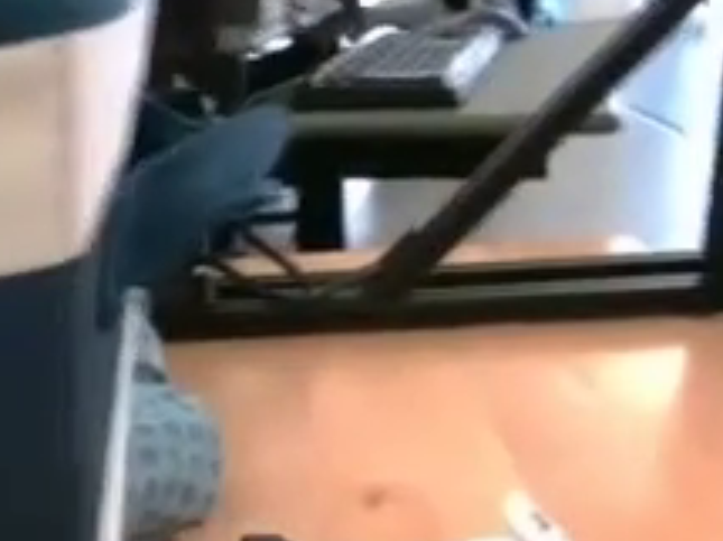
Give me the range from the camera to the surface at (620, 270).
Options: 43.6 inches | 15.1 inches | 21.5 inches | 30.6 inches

30.6 inches

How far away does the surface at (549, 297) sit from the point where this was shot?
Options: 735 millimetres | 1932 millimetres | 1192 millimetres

735 millimetres

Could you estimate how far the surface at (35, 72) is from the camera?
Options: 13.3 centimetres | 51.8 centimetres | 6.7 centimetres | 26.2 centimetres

13.3 centimetres

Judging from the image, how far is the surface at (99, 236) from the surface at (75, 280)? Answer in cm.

0.9 centimetres

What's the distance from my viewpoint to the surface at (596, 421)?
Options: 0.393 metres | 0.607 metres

0.607 metres

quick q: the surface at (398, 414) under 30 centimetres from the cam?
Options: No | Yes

No

